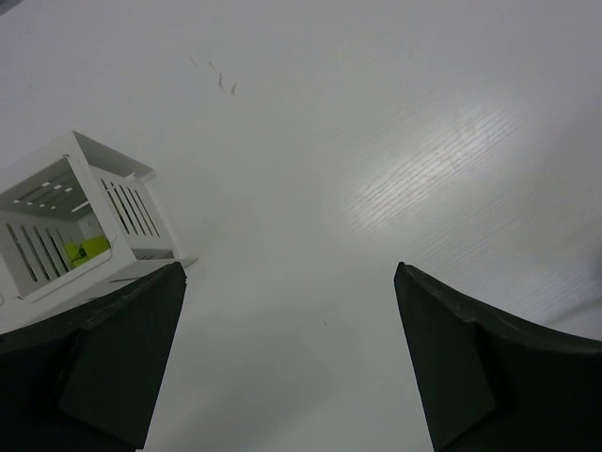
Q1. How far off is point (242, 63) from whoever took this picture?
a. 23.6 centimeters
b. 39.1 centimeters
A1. b

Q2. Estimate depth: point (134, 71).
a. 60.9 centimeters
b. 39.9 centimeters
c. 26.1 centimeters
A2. b

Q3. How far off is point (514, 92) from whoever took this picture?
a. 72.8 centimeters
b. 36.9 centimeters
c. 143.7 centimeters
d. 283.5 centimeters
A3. b

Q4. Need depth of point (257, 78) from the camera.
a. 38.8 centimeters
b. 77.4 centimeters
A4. a

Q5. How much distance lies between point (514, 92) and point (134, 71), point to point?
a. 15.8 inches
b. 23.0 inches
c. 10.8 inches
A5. a

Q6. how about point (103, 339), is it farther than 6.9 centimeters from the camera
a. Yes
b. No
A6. a

